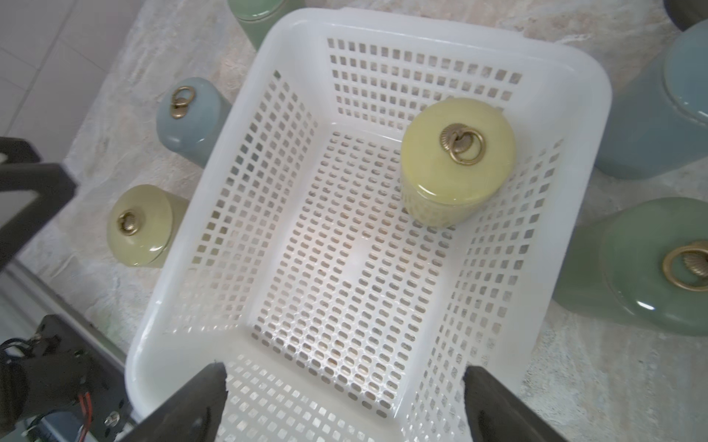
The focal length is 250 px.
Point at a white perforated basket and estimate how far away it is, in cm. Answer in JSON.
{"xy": [345, 306], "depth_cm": 28.0}
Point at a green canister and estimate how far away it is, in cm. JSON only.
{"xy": [632, 278], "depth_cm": 15.3}
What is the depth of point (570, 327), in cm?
23.0
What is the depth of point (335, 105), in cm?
28.8
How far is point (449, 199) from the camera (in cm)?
17.9
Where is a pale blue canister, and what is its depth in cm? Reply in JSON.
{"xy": [193, 111], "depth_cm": 25.8}
